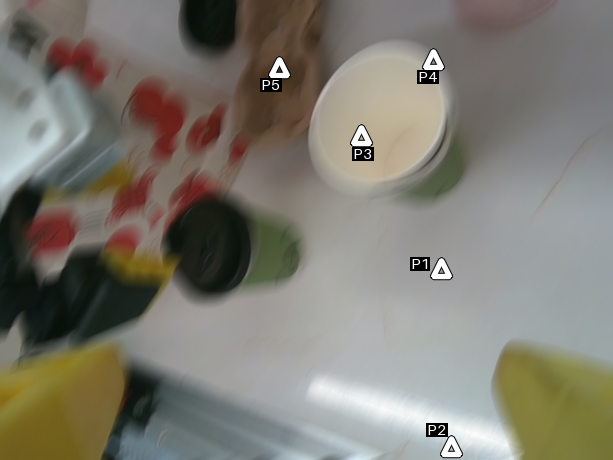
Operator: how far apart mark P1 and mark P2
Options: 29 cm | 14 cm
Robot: 14 cm
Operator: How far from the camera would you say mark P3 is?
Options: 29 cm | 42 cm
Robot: 29 cm
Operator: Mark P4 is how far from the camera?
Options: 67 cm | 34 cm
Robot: 34 cm
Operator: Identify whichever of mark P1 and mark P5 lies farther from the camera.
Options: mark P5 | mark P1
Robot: mark P5
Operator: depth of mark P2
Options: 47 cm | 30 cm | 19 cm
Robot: 30 cm
